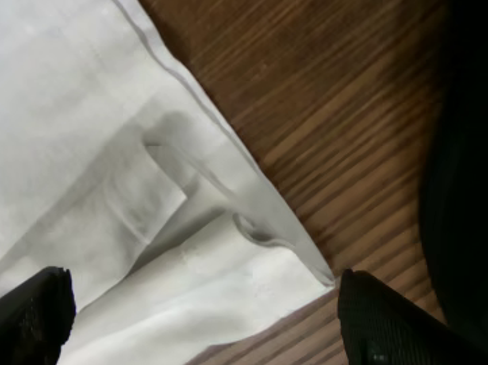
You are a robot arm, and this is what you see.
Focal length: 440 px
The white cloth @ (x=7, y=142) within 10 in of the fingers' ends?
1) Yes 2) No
1
